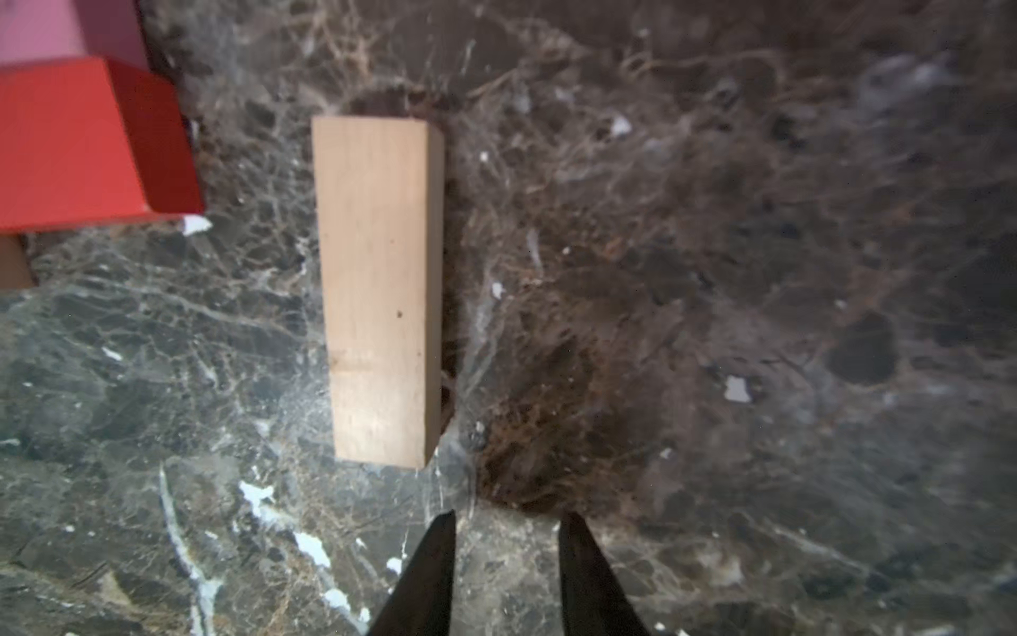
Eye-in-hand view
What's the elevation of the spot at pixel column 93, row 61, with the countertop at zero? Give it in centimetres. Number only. 1.5
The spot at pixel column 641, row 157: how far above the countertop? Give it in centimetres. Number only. 0.0
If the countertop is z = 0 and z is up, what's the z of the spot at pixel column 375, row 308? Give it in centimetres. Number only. 1.5
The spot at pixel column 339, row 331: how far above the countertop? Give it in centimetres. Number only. 1.5
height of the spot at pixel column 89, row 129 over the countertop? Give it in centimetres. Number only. 1.5
